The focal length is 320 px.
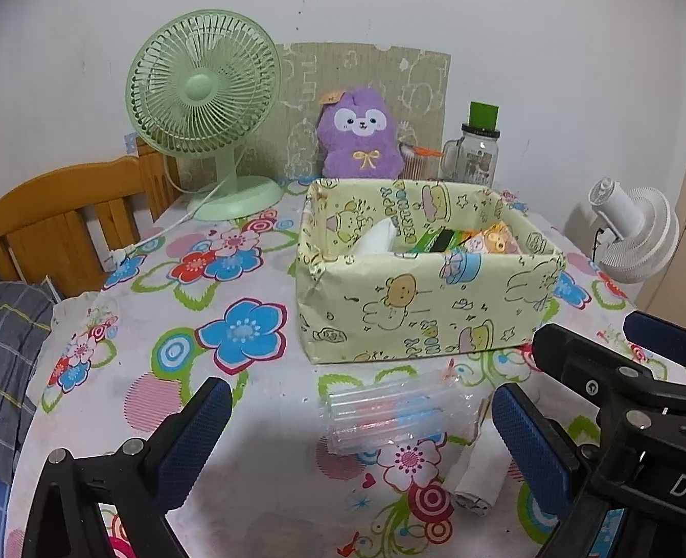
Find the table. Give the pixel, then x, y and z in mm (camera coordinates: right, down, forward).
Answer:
[234,536], at (-66, 147, 128)

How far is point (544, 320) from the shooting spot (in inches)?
10.62

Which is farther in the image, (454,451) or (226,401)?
(454,451)

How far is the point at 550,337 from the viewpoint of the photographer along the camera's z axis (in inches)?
3.75

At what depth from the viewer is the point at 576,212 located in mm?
709

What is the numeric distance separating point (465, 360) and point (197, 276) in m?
0.294

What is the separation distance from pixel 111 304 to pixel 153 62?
305 millimetres

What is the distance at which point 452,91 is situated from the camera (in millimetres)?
532

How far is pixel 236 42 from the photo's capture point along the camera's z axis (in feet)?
0.962

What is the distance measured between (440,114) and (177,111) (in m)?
0.492

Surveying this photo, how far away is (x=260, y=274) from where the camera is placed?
33.9 centimetres

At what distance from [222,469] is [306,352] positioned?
10.9 cm

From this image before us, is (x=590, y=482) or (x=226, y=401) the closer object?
(x=590, y=482)

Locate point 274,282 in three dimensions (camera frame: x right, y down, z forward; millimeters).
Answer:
(-73, 3, 327)

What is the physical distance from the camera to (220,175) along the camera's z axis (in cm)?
47.6

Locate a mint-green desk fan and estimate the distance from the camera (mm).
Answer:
(203, 102), 319 mm

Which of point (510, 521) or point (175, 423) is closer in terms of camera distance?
point (175, 423)

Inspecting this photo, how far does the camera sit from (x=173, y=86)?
0.297 m

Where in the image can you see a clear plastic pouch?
(397, 414)

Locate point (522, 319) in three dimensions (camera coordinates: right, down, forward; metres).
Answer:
(0.142, 0.031, 0.219)
